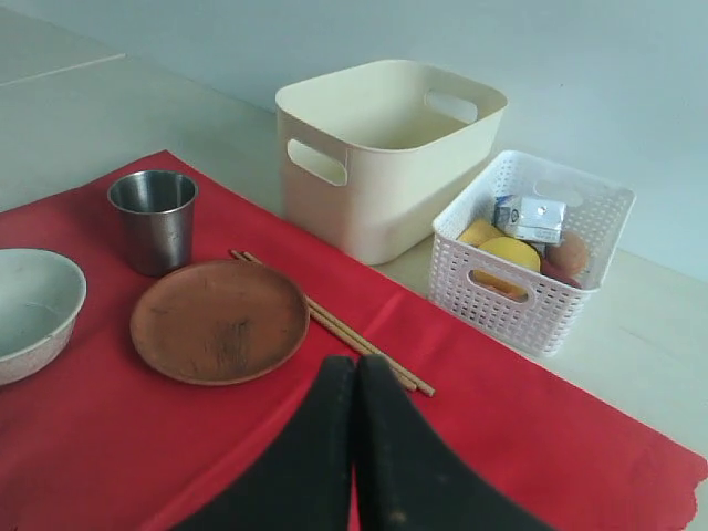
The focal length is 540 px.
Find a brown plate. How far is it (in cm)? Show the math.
Position in the image: (222, 321)
Opposite edges: (131, 322), (308, 322)
Size in pixels = 308 - 131 = 177 px
Actual size ~ 14.7 cm
Distance = focal length * actual size / size in pixels = 540 * 14.7 / 177 = 44.8 cm
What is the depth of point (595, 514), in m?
0.371
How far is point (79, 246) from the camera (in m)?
0.546
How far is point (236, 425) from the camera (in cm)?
40.3
